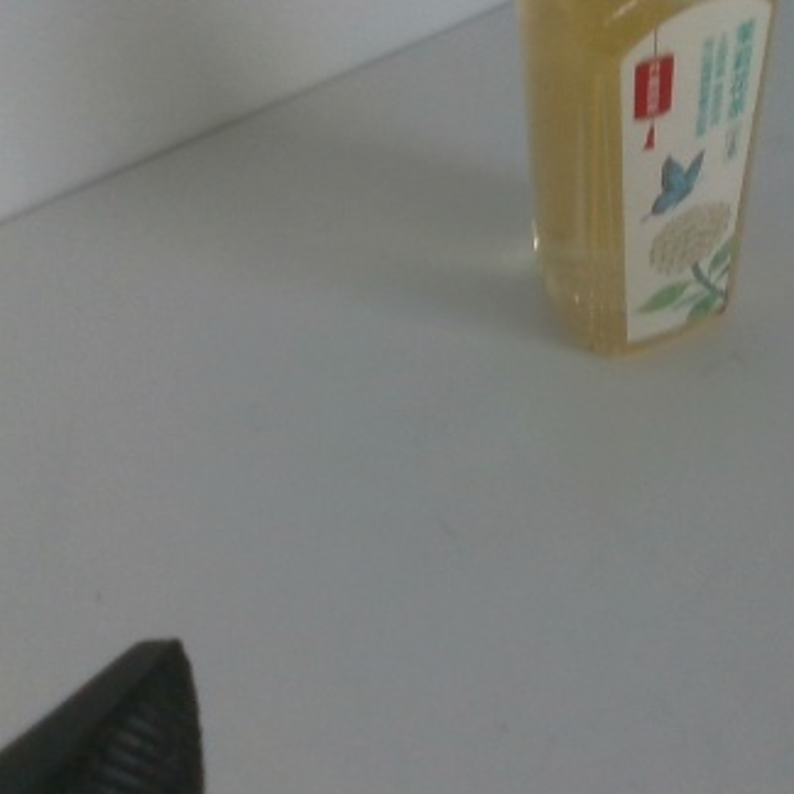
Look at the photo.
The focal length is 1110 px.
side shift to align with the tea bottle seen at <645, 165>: 34 mm right
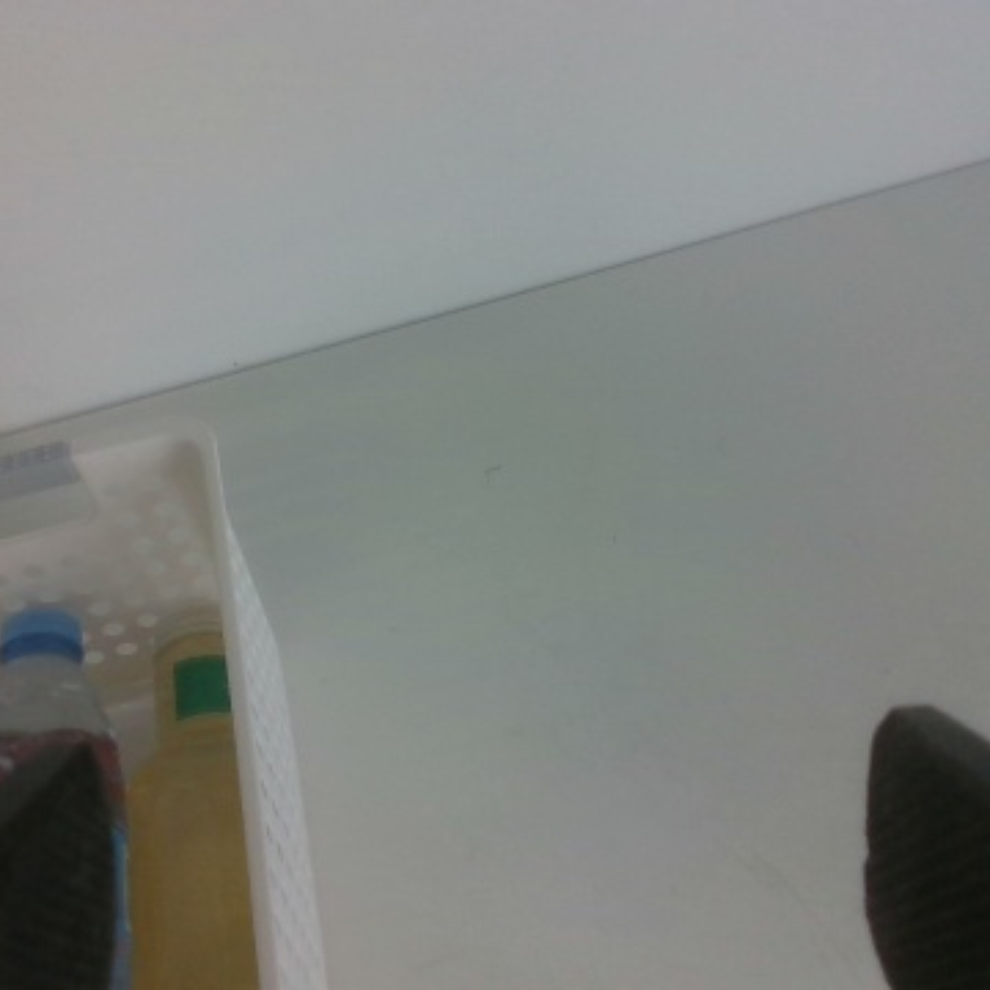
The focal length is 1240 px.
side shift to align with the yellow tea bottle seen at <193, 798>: 106 mm left
